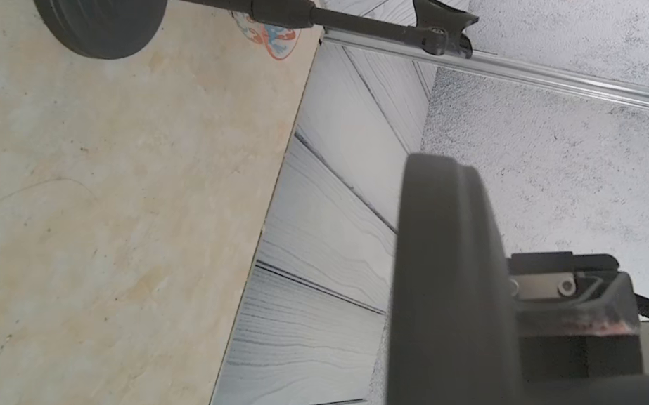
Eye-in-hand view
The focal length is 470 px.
Prompt: What depth would a depth sensor at the camera report for pixel (188,59)? (Unit: millimetres) Just the number.
Response: 500

Prompt: Pixel (330,400) — depth? (Unit: millimetres) Just the number.
Response: 821

Prompt: Could you check which is nearer to the camera, pixel (343,326) or pixel (174,215)?
Response: pixel (174,215)

